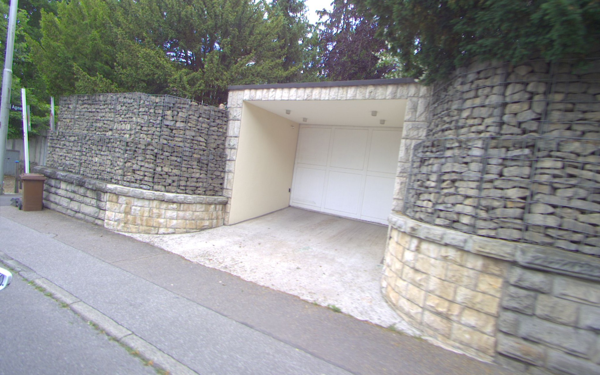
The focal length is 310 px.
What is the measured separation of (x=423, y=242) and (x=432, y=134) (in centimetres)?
168

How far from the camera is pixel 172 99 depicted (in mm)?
6876

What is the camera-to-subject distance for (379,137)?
8.18 metres

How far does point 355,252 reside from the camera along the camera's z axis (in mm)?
6079

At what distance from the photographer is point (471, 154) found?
336 cm

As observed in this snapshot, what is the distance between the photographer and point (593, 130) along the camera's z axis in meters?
2.91

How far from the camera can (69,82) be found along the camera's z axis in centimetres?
886

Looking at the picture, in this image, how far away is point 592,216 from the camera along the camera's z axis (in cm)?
277

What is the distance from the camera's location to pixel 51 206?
8.16 metres

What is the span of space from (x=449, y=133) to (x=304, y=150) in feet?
19.0

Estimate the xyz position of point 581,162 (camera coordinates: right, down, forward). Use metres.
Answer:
(2.56, -0.29, 2.82)

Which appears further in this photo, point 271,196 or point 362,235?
point 271,196

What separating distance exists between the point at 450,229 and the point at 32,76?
1148 inches

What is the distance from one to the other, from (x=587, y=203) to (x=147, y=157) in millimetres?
7037

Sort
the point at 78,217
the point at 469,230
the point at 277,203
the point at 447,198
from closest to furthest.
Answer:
the point at 469,230 → the point at 447,198 → the point at 78,217 → the point at 277,203

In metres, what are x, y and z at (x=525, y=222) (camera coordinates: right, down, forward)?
(2.24, 0.25, 3.09)

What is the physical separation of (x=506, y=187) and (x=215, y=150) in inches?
239

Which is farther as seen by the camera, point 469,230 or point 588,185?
point 469,230

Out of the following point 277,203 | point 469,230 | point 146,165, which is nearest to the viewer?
point 469,230

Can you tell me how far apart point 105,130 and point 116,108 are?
0.60 meters

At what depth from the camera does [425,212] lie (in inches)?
151

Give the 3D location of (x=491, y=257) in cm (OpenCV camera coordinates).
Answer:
(185, 58, 300)

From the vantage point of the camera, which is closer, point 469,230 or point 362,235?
point 469,230
